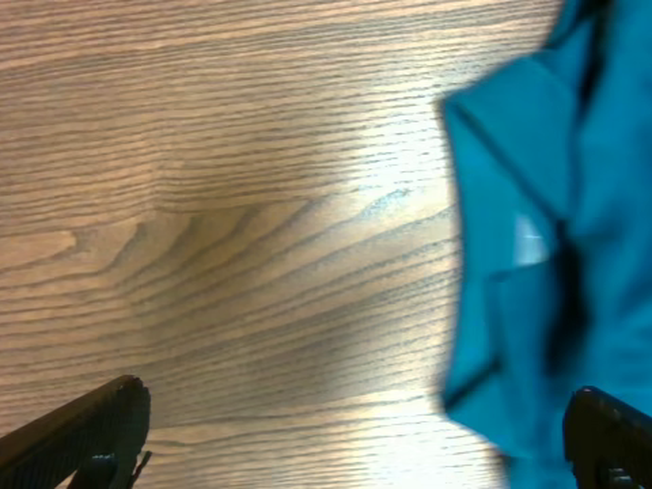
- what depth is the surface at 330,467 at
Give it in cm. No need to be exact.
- It's 27 cm away.
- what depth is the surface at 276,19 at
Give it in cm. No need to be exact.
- It's 24 cm away.
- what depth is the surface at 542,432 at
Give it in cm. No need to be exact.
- It's 26 cm away.
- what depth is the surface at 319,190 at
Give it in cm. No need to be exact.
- It's 25 cm away.
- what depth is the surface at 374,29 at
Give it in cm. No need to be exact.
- It's 23 cm away.
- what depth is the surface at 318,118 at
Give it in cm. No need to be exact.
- It's 24 cm away.
